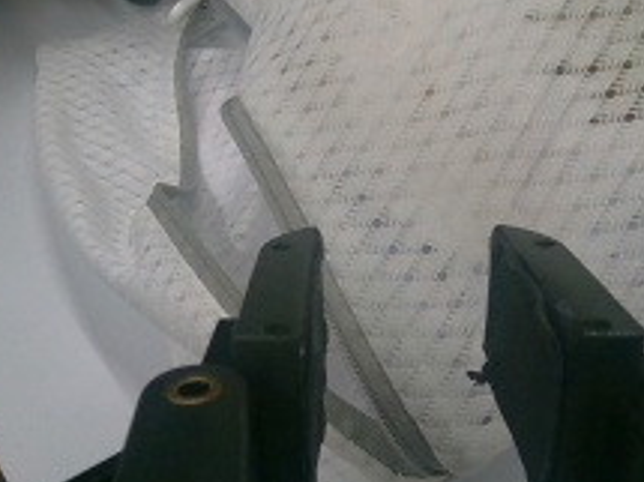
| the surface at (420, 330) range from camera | 6.8 inches |
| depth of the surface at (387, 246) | 7.0 inches |
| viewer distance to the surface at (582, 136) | 6.0 inches |
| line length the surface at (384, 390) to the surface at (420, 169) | 2.4 inches |
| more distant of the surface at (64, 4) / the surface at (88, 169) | the surface at (64, 4) |
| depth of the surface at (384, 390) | 7.0 inches |
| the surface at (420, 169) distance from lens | 6.7 inches |
